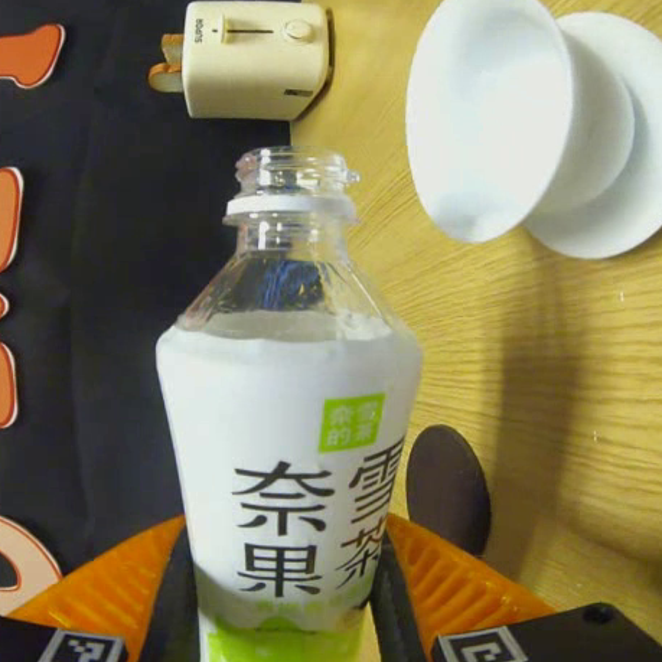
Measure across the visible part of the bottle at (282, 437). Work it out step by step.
Actual size: about 4.8 cm
Opposite edges: (175, 452), (406, 420)
Apparent size = sqrt((406 - 175)^2 + (452 - 420)^2) = 233 px
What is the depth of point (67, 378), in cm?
51.0
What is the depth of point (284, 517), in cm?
8.5
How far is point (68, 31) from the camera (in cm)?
47.9
